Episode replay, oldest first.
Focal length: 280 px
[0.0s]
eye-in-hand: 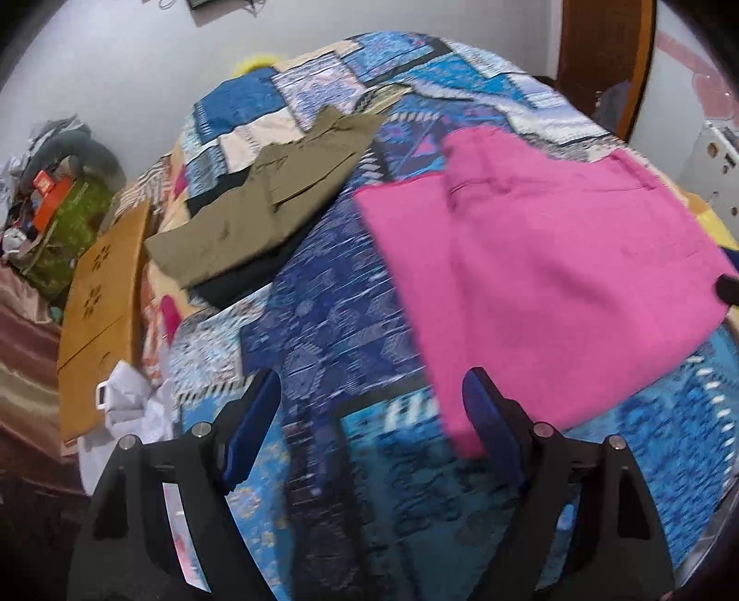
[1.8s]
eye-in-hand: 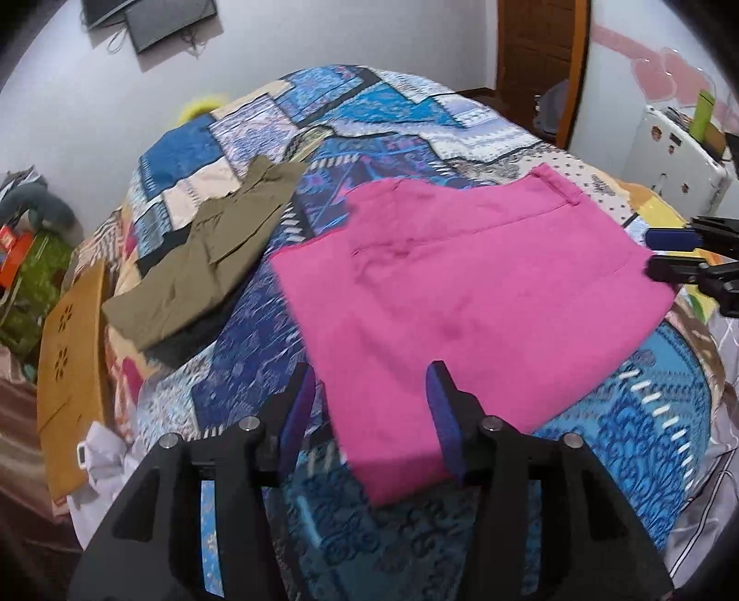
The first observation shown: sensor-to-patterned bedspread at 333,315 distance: 0.18 meters
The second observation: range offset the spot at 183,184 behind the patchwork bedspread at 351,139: 0.15 meters
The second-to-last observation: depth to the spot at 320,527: 0.10 meters
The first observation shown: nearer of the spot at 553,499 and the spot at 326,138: the spot at 553,499
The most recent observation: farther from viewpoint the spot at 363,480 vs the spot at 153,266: the spot at 153,266
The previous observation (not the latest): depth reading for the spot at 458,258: 0.14 meters
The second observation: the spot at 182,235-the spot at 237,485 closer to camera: the spot at 237,485
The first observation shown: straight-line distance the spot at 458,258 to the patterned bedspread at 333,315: 0.08 meters
